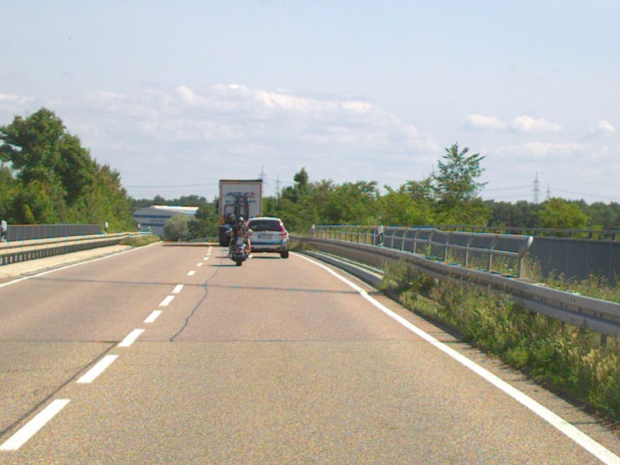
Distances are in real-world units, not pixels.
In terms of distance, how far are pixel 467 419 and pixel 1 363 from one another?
26.5 ft

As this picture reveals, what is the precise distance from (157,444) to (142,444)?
0.38 feet

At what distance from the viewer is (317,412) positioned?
57.2ft

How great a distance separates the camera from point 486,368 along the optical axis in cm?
2222

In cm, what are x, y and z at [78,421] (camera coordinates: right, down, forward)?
(-175, 141, 1663)

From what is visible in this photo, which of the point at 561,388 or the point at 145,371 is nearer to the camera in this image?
the point at 561,388

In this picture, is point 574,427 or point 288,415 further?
point 288,415

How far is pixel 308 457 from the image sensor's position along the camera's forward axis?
14112 mm

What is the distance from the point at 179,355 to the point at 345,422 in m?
8.23

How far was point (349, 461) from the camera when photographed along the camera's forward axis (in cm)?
1395

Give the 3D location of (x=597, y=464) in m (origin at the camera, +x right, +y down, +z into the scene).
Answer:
(1.78, 1.43, 13.56)

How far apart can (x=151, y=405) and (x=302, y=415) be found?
1.55 meters

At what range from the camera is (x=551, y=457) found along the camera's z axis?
553 inches

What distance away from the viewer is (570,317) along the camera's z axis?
23673 millimetres

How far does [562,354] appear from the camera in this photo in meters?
20.2

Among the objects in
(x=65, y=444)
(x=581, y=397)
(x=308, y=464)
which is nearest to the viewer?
(x=308, y=464)

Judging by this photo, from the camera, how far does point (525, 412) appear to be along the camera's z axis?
56.6ft

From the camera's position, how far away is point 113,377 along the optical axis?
2114 centimetres

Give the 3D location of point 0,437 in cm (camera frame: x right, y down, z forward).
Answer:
(-216, 142, 1537)

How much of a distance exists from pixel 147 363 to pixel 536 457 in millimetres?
9720

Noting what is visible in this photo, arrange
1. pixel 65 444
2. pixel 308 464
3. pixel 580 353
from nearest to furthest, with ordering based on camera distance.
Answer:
pixel 308 464
pixel 65 444
pixel 580 353

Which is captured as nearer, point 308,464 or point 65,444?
point 308,464

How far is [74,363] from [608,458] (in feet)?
33.6
